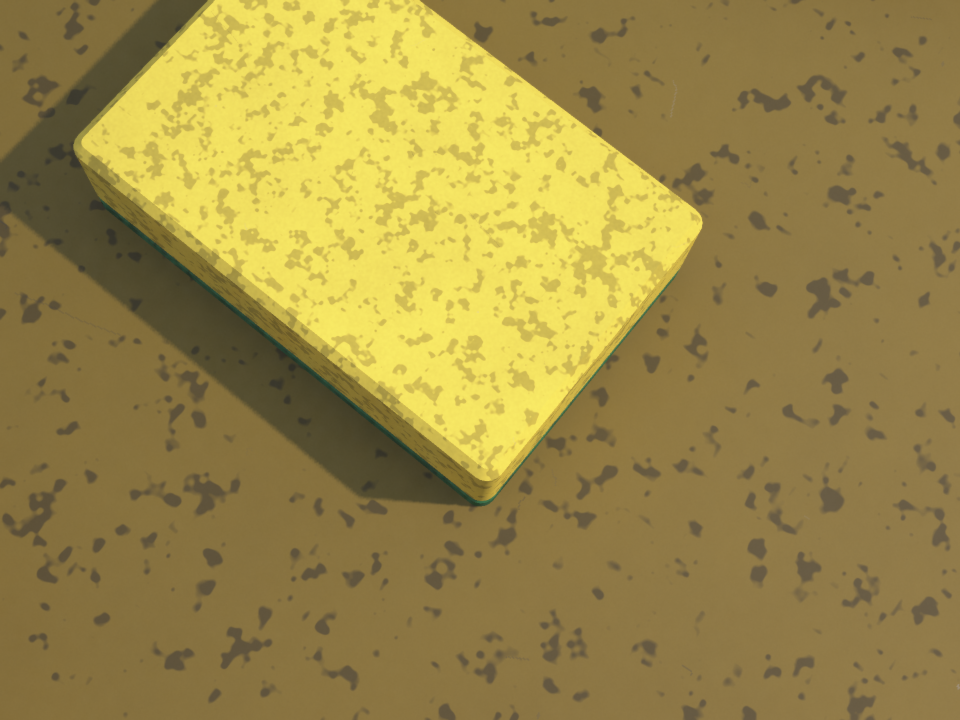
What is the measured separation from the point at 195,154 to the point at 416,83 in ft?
0.157

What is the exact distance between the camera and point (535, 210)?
0.316 metres

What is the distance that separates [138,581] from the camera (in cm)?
32.6

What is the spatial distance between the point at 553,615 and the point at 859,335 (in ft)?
0.307

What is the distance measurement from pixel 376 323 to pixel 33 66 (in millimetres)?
112

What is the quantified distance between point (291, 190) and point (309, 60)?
0.095 feet

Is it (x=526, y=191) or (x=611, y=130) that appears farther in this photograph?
(x=611, y=130)

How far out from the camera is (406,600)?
32.7cm

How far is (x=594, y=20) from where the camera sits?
0.364 m

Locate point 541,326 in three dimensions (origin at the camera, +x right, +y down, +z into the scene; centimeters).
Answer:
(1.2, -0.7, 31.0)

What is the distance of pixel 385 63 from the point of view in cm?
32.3

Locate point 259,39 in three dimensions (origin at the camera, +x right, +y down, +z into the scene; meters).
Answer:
(-0.046, -0.067, 0.323)

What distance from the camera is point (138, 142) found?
12.44 inches

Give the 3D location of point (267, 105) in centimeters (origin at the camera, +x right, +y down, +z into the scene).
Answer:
(-4.4, -5.2, 31.9)

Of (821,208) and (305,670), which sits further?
(821,208)

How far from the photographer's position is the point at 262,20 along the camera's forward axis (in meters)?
0.324

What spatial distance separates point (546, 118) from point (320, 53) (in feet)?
0.161

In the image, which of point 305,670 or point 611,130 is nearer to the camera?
point 305,670

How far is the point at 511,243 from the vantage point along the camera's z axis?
31.4 centimetres

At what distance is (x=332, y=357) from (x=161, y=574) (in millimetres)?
62

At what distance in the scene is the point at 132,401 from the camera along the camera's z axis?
336 millimetres
